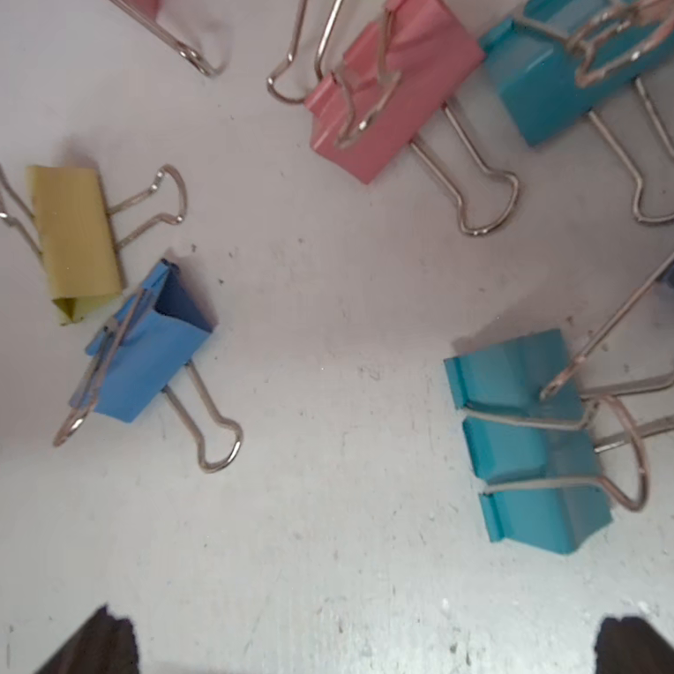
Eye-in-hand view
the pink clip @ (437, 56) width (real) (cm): 2.9
